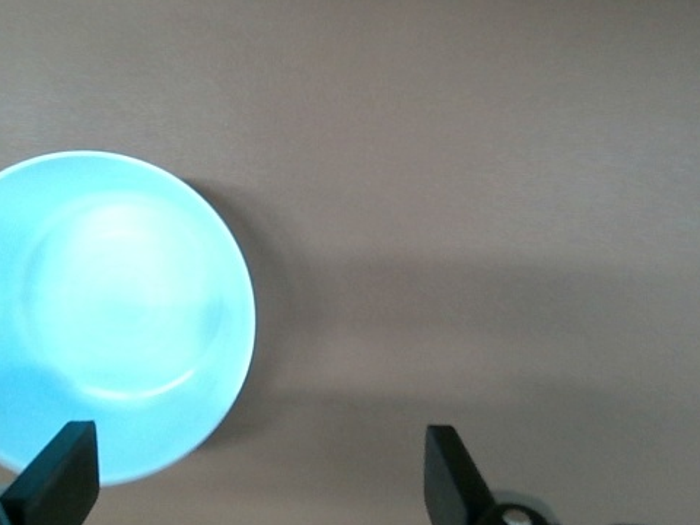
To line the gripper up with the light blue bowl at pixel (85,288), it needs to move 80 mm to the left.
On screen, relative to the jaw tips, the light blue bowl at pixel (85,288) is higher.
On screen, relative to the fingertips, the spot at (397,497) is lower.
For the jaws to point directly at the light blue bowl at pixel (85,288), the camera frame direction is up.
